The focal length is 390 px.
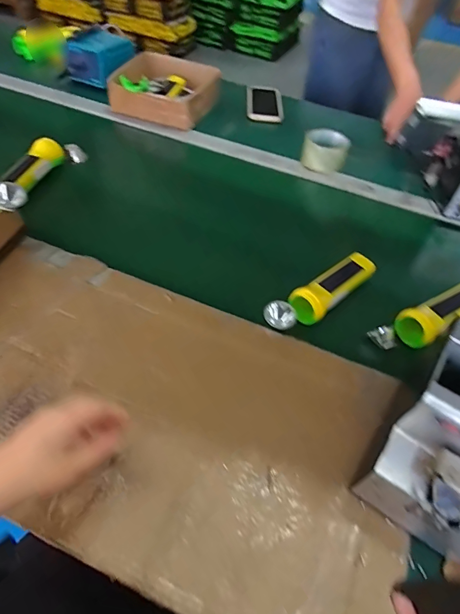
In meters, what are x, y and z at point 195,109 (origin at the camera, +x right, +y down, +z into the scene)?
(-0.078, -0.444, 0.884)

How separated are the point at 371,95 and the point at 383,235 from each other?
2.521 ft

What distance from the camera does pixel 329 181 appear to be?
0.821m

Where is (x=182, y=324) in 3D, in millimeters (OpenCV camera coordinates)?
(-69, 26, 560)

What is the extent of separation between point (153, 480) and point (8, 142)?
2.749 feet

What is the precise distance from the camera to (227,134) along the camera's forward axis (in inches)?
35.37

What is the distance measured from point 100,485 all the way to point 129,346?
0.181 meters

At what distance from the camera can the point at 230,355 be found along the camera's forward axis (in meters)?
0.562

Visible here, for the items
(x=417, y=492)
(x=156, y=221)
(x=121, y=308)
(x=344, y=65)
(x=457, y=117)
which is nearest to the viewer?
(x=417, y=492)

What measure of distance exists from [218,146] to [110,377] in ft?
1.874

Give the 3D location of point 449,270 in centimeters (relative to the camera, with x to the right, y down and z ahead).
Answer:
(45.4, -7.6, 80.8)

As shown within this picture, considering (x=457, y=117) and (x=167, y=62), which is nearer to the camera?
(x=457, y=117)

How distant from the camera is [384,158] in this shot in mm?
932

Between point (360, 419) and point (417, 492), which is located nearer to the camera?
point (417, 492)

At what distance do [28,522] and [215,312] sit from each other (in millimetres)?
329

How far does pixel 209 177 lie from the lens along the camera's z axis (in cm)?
89.6

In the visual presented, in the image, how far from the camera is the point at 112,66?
3.150ft

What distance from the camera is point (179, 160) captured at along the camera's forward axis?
2.865ft

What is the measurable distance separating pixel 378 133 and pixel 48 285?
814 mm

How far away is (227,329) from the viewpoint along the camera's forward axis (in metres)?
0.567

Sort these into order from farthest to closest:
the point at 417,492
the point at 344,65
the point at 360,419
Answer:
the point at 344,65 > the point at 360,419 > the point at 417,492

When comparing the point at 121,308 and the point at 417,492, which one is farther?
the point at 121,308

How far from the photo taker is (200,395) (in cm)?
54.9
